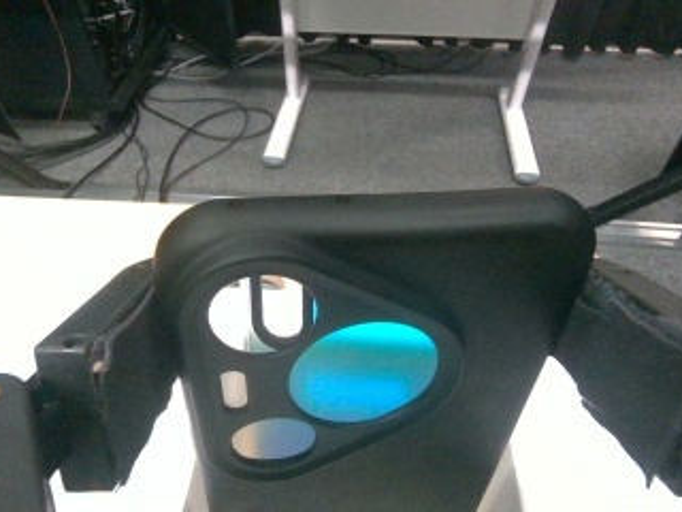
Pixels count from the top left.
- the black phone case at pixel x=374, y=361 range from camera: 9 centimeters.
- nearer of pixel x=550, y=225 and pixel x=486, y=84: Pixel x=550, y=225.
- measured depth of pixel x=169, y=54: 189 centimeters.
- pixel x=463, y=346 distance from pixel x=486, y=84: 186 centimeters.
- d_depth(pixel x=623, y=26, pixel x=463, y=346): 171 centimeters.
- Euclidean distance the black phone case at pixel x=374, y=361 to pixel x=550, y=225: 4 centimeters.
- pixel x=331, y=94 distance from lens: 169 centimeters.
